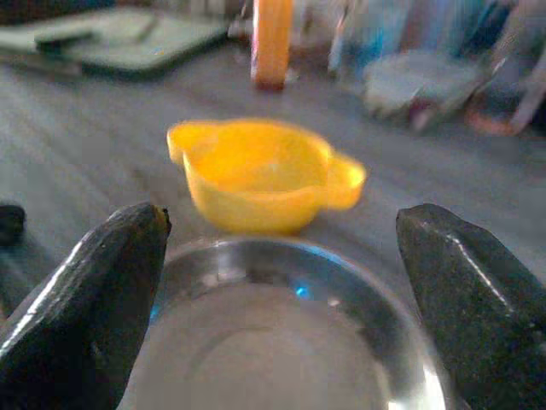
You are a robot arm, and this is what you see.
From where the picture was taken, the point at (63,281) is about 0.062 metres away.
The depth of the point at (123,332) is 0.068 metres.
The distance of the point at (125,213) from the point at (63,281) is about 0.023 metres.
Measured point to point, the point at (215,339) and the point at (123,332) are 0.095 metres apart.
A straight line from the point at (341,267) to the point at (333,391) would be 0.056 metres long.
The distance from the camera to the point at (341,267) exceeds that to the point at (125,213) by 0.090 metres.
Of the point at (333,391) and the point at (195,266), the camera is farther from the point at (195,266).
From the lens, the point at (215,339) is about 0.155 metres away.
